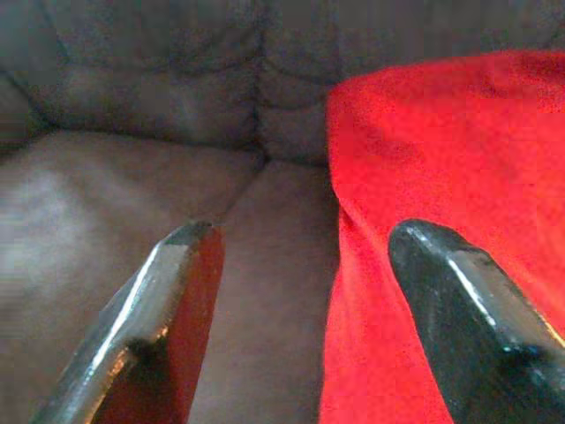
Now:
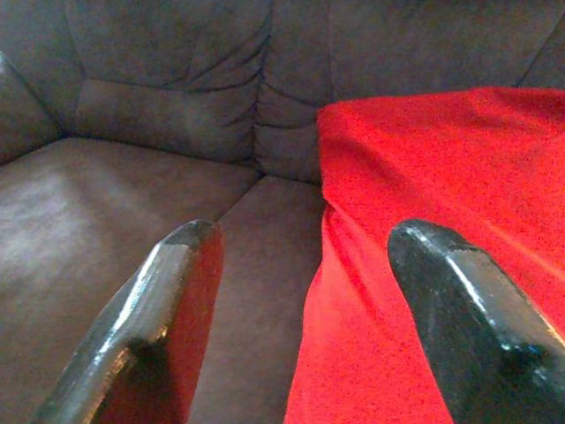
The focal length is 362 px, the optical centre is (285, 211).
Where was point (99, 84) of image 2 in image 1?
[86, 71]
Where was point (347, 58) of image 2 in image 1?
[355, 28]
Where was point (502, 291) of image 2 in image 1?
on the gripper
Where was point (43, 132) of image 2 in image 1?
[32, 127]
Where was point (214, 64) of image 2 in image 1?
[210, 43]
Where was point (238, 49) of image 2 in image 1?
[235, 24]
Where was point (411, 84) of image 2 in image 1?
[427, 53]
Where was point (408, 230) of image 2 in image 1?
on the gripper
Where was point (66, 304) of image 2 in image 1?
[74, 314]
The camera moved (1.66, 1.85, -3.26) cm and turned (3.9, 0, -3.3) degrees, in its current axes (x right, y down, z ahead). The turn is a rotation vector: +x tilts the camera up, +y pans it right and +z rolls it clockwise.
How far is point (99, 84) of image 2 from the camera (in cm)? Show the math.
Match in image 1: (86, 71)
Lens distortion: small
Corrected for the turn = (86, 71) rotated by (-3.9, 0, 3.3) degrees = (98, 88)
Disparity in y = 88 − 84 = 4 px, too small to triangulate
Depth by eye ≈ 70.9 cm
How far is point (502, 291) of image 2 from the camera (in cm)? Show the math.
Match in image 1: it moves with the camera, so can't triangulate
Depth by eye ≈ 6.5 cm
